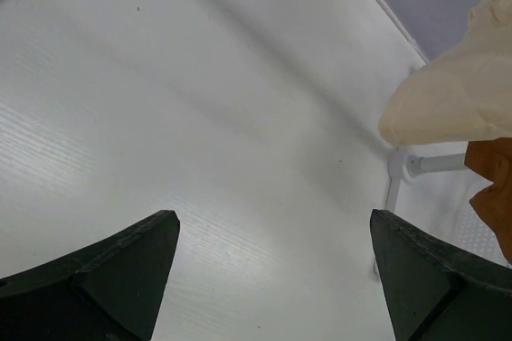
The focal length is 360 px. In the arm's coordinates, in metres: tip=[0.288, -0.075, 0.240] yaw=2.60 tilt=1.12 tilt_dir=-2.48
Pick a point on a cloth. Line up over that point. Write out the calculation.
Cloth: pixel (503, 83)
Where the gripper would land: (135, 217)
Offset right in the image ≈ 0.196 m
Offset up in the image ≈ 0.098 m
Image right, in the arm's axes = (cos(yaw), sin(yaw)) = (cos(2.60), sin(2.60)) = (-0.857, 0.516)
Image up, in the arm's axes = (-sin(yaw), cos(yaw)) = (-0.516, -0.857)
Move = offset right × image right + offset up × image up = 0.196 × (-0.857, 0.516) + 0.098 × (-0.516, -0.857) = (-0.219, 0.017) m
Goal = tip + move = (0.288, -0.075) + (-0.219, 0.017) = (0.069, -0.058) m
Distance to move = √((-0.219)² + 0.017²) = 0.220 m
Lined up before moving (within 0.02 m)? 0.220 ≥ 0.02, so no
